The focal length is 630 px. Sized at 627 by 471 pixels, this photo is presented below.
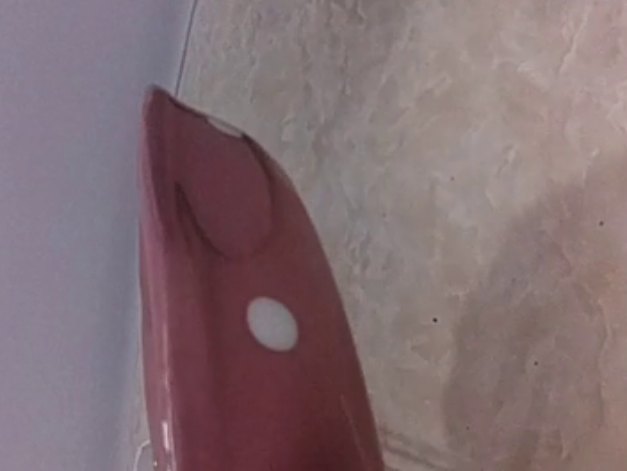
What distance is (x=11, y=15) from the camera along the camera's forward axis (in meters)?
0.544

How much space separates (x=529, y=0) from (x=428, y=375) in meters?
0.203

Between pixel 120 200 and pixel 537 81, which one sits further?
pixel 120 200

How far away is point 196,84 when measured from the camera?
0.588 m

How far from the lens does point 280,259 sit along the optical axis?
3.29 inches

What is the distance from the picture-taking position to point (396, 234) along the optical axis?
1.156ft

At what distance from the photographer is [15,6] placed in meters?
0.546

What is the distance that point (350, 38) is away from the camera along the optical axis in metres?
0.415

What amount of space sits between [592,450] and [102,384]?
0.493 metres

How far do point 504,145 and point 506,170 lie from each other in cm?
1.3

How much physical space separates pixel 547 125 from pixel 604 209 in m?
0.053

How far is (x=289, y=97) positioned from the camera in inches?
18.05

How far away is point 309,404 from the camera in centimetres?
7.3

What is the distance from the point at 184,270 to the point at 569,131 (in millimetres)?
247

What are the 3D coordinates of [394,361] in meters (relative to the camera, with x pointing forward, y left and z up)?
(0.336, -0.044, -0.068)

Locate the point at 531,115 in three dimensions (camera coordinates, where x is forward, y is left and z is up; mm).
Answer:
(294, -107, 59)

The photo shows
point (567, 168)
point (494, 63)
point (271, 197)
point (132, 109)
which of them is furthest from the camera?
point (132, 109)

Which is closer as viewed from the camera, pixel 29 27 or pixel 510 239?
pixel 510 239

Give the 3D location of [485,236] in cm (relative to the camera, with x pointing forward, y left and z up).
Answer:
(30.4, -8.5, -0.1)

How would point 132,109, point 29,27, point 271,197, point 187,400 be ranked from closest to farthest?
1. point 187,400
2. point 271,197
3. point 29,27
4. point 132,109

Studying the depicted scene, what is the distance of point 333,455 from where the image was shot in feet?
0.237

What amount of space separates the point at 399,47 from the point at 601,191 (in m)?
0.169

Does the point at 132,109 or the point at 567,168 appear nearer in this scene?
the point at 567,168
